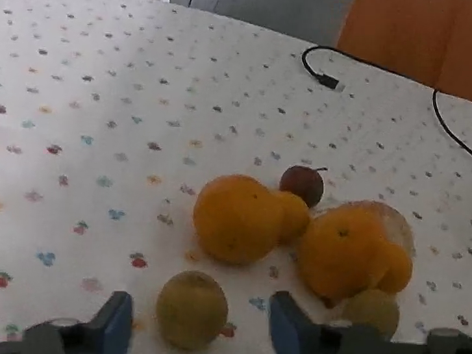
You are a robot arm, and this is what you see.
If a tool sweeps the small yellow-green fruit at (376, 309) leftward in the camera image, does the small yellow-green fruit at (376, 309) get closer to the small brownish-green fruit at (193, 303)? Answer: yes
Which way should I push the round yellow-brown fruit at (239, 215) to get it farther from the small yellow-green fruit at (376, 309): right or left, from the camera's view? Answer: left
